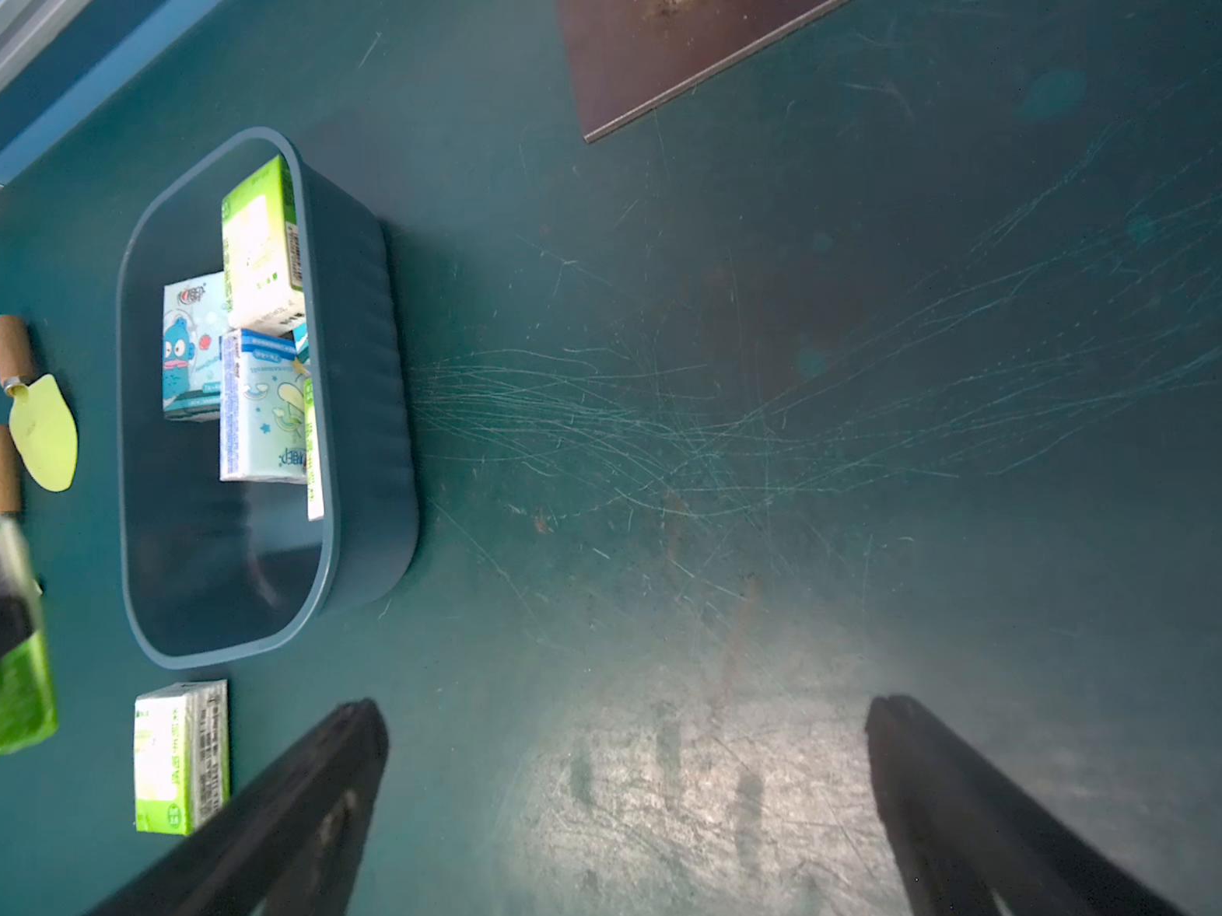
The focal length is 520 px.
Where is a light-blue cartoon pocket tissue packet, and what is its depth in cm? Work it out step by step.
Position in the image: (264, 438)
Opposite edges: (263, 335), (263, 480)
Size in the image = 480 − 335 = 145 px
True size ≈ 7.3 cm
Depth = focal length × true size / size in the image = 520 × 7.3 / 145 = 26.2 cm
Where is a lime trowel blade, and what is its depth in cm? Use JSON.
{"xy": [40, 422], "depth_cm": 46.3}
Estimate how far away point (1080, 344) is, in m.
0.179
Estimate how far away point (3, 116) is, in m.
0.492
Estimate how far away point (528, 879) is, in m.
0.243
